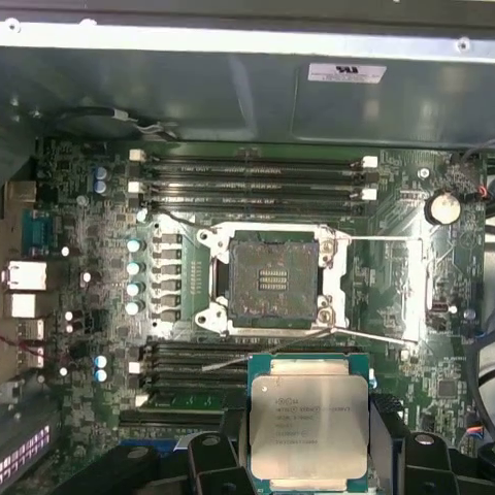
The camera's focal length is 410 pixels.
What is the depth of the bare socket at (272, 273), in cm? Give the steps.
Actual size ≈ 7.7 cm
Edge pixels: (271, 336), (274, 223)
Apparent size = √((274 − 271)² + (336 − 223)²) = 113 px
Distance from the camera = focal length × actual size / apparent size = 410 × 7.7 / 113 = 27.9 cm
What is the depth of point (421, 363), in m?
0.28
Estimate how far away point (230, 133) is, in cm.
26.3
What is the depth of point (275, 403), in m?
0.14
